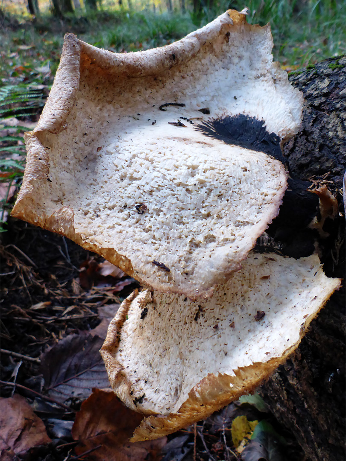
**Which of these two is further from the camera: the spot at (121,97), the fallen leaf at pixel (74,368)? Answer in a sentence.**
Of the spot at (121,97) and the fallen leaf at pixel (74,368), the more distant from the viewpoint is the fallen leaf at pixel (74,368).

**How far would I have to move to get from the lower bracket fungus at pixel (209,341) to the fallen leaf at pixel (74,368) in a straight line? Answer in a sentence.**
The distance of the lower bracket fungus at pixel (209,341) from the fallen leaf at pixel (74,368) is about 24.1cm.

**Along the viewing direction, how far away is the lower bracket fungus at pixel (209,341)? Answer in a sentence.**
The camera is separated from the lower bracket fungus at pixel (209,341) by 30.5cm.

